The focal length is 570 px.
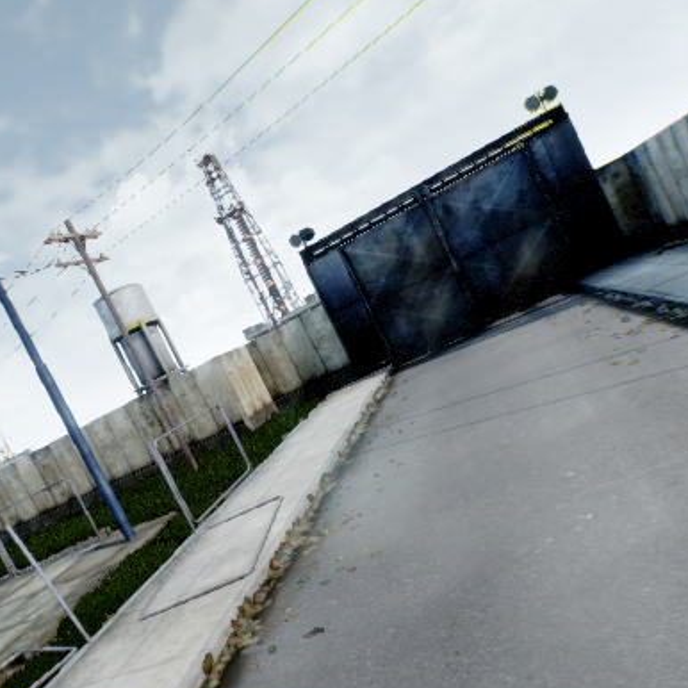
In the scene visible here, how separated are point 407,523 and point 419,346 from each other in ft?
56.7

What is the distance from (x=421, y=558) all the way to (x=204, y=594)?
11.1ft

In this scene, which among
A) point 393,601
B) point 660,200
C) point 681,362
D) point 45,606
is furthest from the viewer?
point 660,200

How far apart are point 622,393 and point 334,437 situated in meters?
7.48

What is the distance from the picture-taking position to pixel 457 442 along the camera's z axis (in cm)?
1045

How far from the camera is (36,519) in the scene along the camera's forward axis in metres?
25.7

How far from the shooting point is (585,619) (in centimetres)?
451

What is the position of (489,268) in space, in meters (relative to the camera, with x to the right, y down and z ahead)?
(5.56, -2.84, 23.92)

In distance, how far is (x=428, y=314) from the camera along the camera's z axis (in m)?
24.5

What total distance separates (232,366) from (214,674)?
1847 centimetres

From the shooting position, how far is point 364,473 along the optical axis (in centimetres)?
1117

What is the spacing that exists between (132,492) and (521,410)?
55.3 ft

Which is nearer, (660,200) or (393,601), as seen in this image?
(393,601)

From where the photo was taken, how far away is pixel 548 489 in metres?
7.04

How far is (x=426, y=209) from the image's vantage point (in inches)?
947

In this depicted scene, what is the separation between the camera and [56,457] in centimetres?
2505

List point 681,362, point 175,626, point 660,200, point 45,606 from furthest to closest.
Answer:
point 660,200
point 45,606
point 681,362
point 175,626

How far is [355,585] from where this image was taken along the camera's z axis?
6.64 m

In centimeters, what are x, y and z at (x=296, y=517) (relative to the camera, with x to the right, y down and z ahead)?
(-86, 308, 974)

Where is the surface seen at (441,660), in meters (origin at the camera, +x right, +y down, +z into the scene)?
(0.79, 2.66, 4.68)

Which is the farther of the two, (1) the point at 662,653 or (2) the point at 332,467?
(2) the point at 332,467

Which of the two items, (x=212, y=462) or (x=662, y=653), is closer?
(x=662, y=653)

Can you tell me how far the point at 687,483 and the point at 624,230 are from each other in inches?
749
